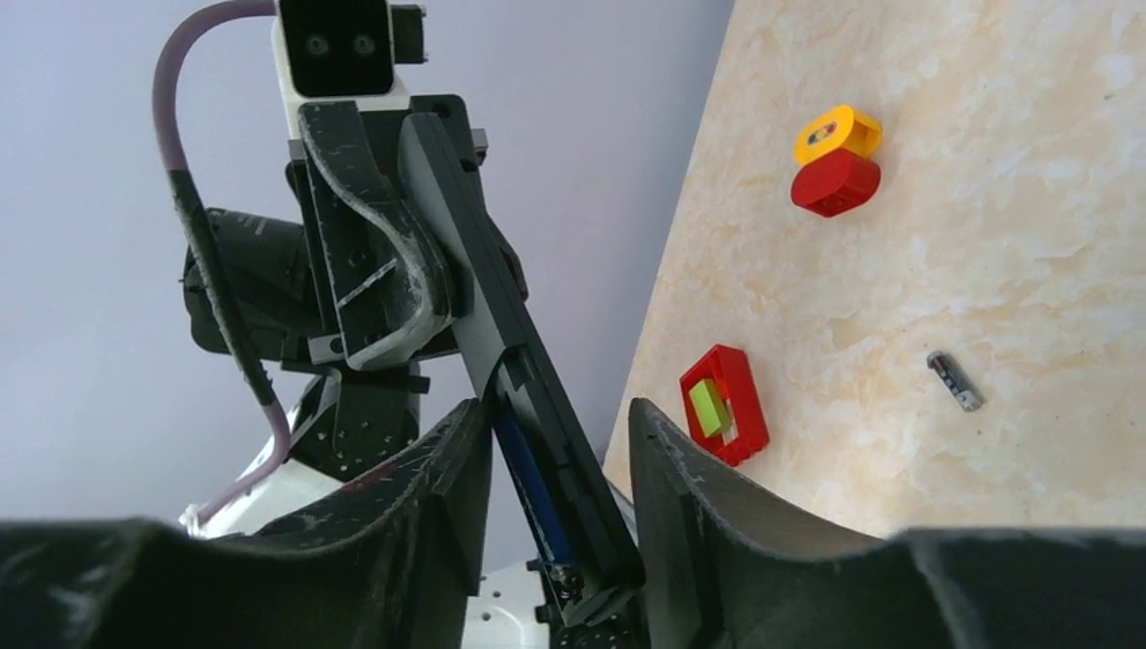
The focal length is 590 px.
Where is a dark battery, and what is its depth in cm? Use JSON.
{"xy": [941, 364], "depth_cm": 36.1}
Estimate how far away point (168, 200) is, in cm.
61.6
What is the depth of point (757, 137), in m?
0.61
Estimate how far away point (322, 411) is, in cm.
31.9
